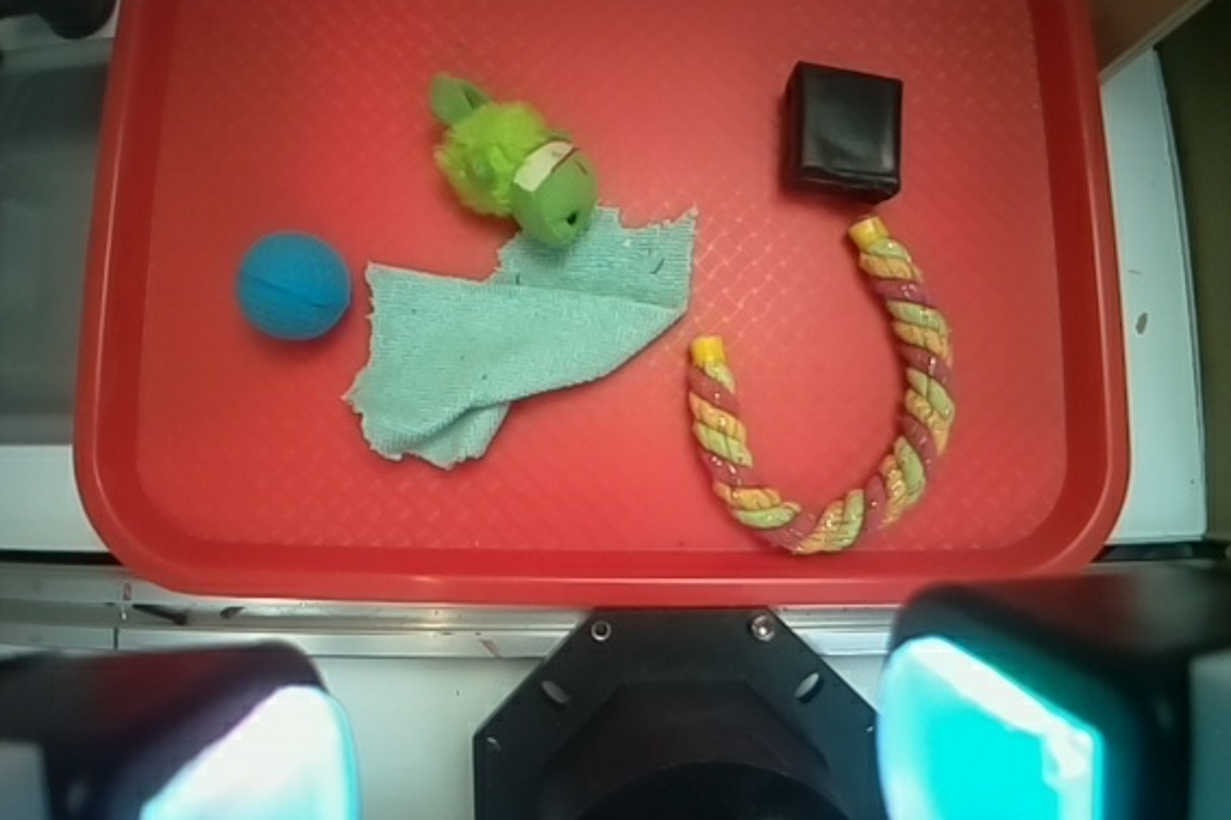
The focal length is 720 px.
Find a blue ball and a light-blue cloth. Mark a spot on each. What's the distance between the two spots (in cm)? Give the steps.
Blue ball: pixel (296, 286), depth ≈ 25.0 cm
Light-blue cloth: pixel (525, 331), depth ≈ 26.4 cm
Gap in the image plane ≈ 8.0 cm
Depth gap = 26.4 − 25.0 = 1.4 cm
Straight-line distance = √(gap in the image plane² + depth gap²) = √(8.0² + 1.4²) = 8.1 cm
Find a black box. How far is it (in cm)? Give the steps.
Position in the image: (844, 129)
Opposite edges: (841, 195), (846, 71)
Size in pixels = √((846 − 841)² + (195 − 71)²) = 124 px
Physical size ≈ 4.7 cm
Distance from the camera = focal length × physical size ÷ size in pixels = 720 × 4.7 ÷ 124 = 27.3 cm
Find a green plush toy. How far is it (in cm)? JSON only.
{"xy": [512, 164], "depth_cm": 24.8}
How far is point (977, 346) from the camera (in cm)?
27.9
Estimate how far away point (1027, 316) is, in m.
0.280
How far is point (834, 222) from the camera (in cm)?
28.0
